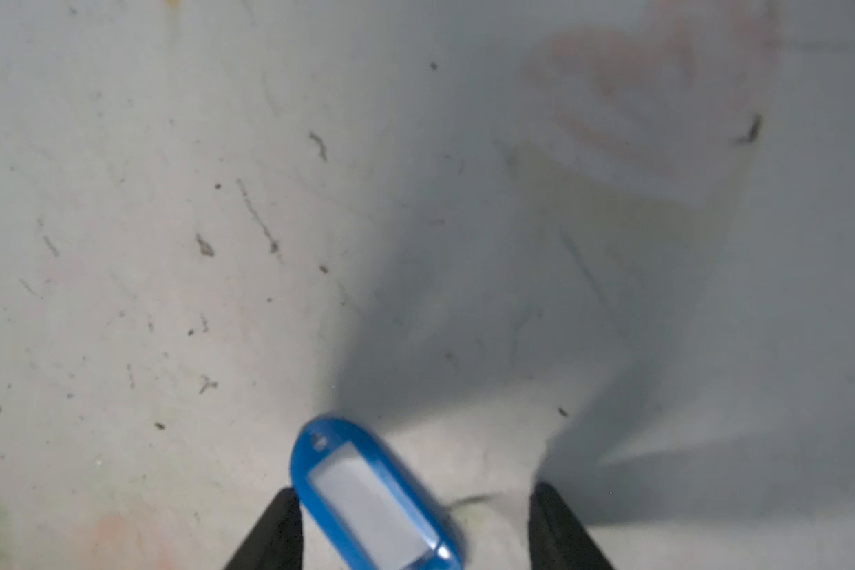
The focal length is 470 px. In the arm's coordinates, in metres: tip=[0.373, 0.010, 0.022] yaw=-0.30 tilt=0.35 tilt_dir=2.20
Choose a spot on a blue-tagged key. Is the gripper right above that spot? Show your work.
Blue-tagged key: pixel (376, 517)
Spot straight below the gripper: (414, 483)
Gap right in the picture ≈ -0.008 m
Gap up in the picture ≈ -0.010 m
Picture right, in the arm's axes = (cos(yaw), sin(yaw)) = (cos(-0.30), sin(-0.30)) = (0.955, -0.296)
Picture up, in the arm's axes = (-sin(yaw), cos(yaw)) = (0.296, 0.955)
Move = gap right × picture right + gap up × picture up = -0.008 × (0.955, -0.296) + (-0.010) × (0.296, 0.955) = (-0.011, -0.007) m
New position = tip + move = (0.373, 0.010) + (-0.011, -0.007) = (0.362, 0.003) m
Distance to move = √((-0.011)² + (-0.007)²) = 0.013 m
Lined up (within 0.02 m)? 0.013 < 0.02, so yes
